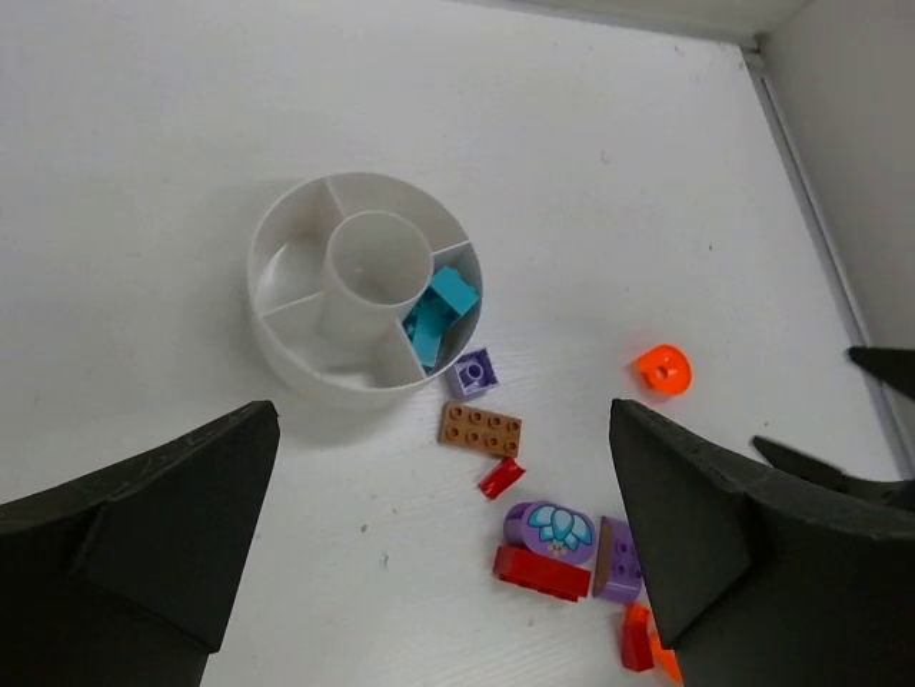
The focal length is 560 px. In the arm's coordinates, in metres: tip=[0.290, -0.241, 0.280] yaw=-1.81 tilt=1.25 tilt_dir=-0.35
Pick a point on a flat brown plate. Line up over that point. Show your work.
Flat brown plate: at (481, 430)
Spot straight below the gripper: (330, 498)
Error right in the picture ≈ 0.109 m
Error up in the picture ≈ 0.053 m
Picture right, in the arm's axes = (cos(yaw), sin(yaw)) = (cos(-1.81), sin(-1.81)) = (-0.237, -0.972)
Picture up, in the arm's axes = (-sin(yaw), cos(yaw)) = (0.972, -0.237)
Move = error right × picture right + error up × picture up = 0.109 × (-0.237, -0.972) + 0.053 × (0.972, -0.237) = (0.026, -0.119) m
Target = tip + move = (0.290, -0.241) + (0.026, -0.119) = (0.316, -0.360) m
Length of the move = √(0.026² + (-0.119)²) = 0.122 m
Lined up before moving (within 0.02 m)? 0.122 ≥ 0.02, so no
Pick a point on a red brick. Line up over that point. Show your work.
Red brick: at (542, 573)
Spot straight below the gripper: (330, 498)
Error right in the picture ≈ 0.148 m
Error up in the picture ≈ -0.050 m
Picture right, in the arm's axes = (cos(yaw), sin(yaw)) = (cos(-1.81), sin(-1.81)) = (-0.237, -0.972)
Picture up, in the arm's axes = (-sin(yaw), cos(yaw)) = (0.972, -0.237)
Move = error right × picture right + error up × picture up = 0.148 × (-0.237, -0.972) + (-0.050) × (0.972, -0.237) = (-0.084, -0.132) m
Target = tip + move = (0.290, -0.241) + (-0.084, -0.132) = (0.206, -0.373) m
Length of the move = √((-0.084)² + (-0.132)²) = 0.156 m
Lined up before moving (within 0.02 m)? 0.156 ≥ 0.02, so no
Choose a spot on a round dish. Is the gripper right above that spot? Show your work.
Round dish: at (293, 365)
Spot straight below the gripper: (330, 498)
Error right in the picture ≈ -0.036 m
Error up in the picture ≈ 0.065 m
Picture right, in the arm's axes = (cos(yaw), sin(yaw)) = (cos(-1.81), sin(-1.81)) = (-0.237, -0.972)
Picture up, in the arm's axes = (-sin(yaw), cos(yaw)) = (0.972, -0.237)
Move = error right × picture right + error up × picture up = -0.036 × (-0.237, -0.972) + 0.065 × (0.972, -0.237) = (0.072, 0.020) m
Target = tip + move = (0.290, -0.241) + (0.072, 0.020) = (0.362, -0.221) m
Length of the move = √(0.072² + 0.020²) = 0.075 m
Lined up (within 0.02 m)? 0.075 ≥ 0.02, so no
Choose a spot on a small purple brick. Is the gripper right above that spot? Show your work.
Small purple brick: at (473, 374)
Spot straight below the gripper: (330, 498)
Error right in the picture ≈ 0.103 m
Error up in the picture ≈ 0.097 m
Picture right, in the arm's axes = (cos(yaw), sin(yaw)) = (cos(-1.81), sin(-1.81)) = (-0.237, -0.972)
Picture up, in the arm's axes = (-sin(yaw), cos(yaw)) = (0.972, -0.237)
Move = error right × picture right + error up × picture up = 0.103 × (-0.237, -0.972) + 0.097 × (0.972, -0.237) = (0.070, -0.123) m
Target = tip + move = (0.290, -0.241) + (0.070, -0.123) = (0.360, -0.364) m
Length of the move = √(0.070² + (-0.123)²) = 0.142 m
Lined up (within 0.02 m)? 0.142 ≥ 0.02, so no
